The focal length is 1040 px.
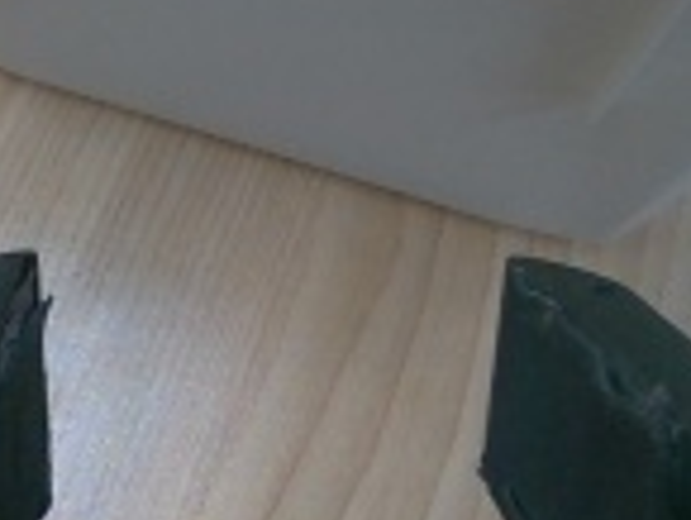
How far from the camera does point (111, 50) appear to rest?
0.190m

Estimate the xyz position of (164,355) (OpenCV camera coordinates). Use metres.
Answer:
(-0.037, 0.019, 0.208)

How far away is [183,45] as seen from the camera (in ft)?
0.589

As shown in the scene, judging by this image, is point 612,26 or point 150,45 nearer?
point 612,26

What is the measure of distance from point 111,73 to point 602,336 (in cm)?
13.1

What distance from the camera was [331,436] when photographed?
0.206 metres

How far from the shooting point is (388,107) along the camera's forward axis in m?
0.180

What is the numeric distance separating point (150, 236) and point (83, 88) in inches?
1.30

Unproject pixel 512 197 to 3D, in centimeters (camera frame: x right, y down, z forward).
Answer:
(3.0, -1.1, 20.0)

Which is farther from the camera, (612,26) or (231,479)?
(231,479)

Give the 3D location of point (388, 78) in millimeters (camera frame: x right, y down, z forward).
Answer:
(6, -28, 170)

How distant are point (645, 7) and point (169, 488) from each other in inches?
4.86

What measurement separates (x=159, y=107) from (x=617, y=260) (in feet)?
0.322

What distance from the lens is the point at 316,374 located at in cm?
21.0

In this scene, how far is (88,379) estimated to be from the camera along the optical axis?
20.5cm

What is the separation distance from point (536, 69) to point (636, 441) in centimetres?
8.0

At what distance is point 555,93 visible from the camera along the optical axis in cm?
15.8

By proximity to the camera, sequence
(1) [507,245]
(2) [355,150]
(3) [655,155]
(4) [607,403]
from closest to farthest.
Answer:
(4) [607,403] < (3) [655,155] < (2) [355,150] < (1) [507,245]

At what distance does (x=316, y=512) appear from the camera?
0.661 ft

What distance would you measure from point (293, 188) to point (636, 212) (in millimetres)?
68

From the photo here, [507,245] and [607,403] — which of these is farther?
[507,245]

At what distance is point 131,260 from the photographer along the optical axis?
0.699 feet

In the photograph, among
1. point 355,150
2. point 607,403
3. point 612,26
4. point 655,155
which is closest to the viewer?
point 607,403
